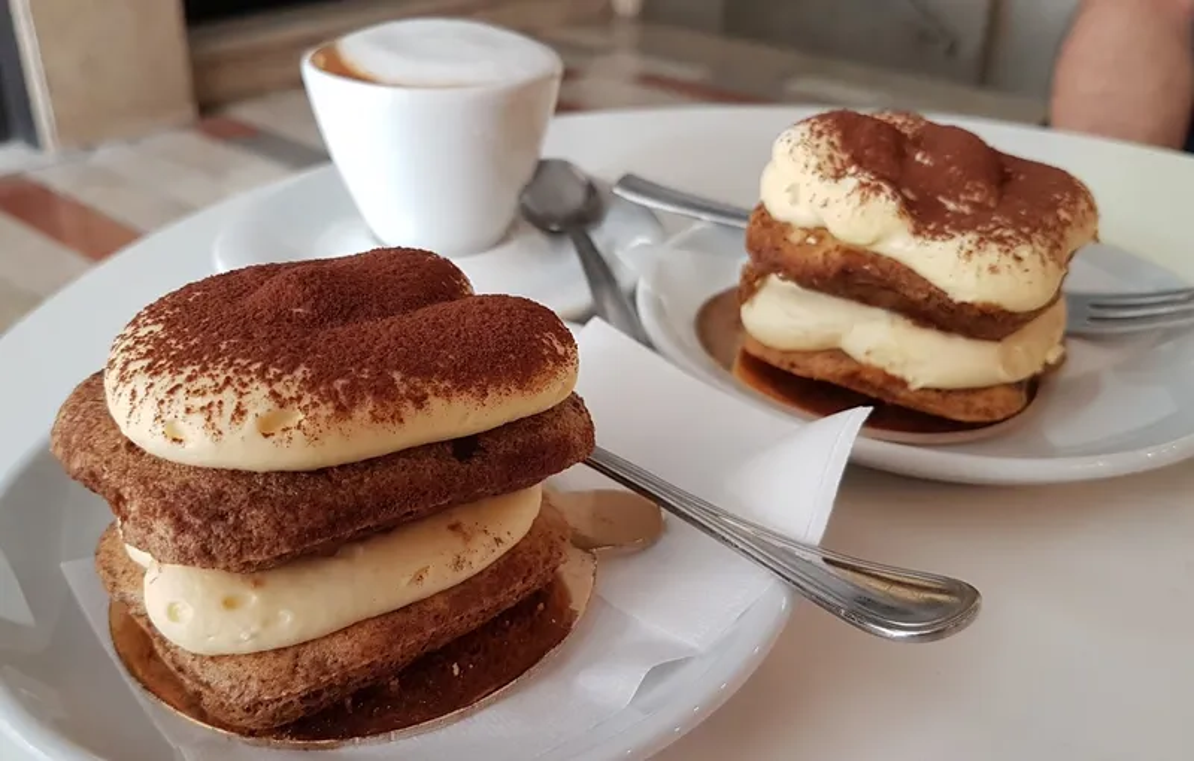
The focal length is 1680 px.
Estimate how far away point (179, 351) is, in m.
0.268
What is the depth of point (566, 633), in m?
0.283
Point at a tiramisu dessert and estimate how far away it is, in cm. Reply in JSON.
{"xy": [326, 473], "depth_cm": 26.2}
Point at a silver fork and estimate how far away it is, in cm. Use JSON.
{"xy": [818, 566], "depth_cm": 27.9}
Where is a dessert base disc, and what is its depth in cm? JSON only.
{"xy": [412, 685], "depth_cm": 27.5}
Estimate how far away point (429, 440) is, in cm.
26.6
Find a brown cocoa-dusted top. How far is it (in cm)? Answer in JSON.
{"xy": [330, 361], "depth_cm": 26.5}
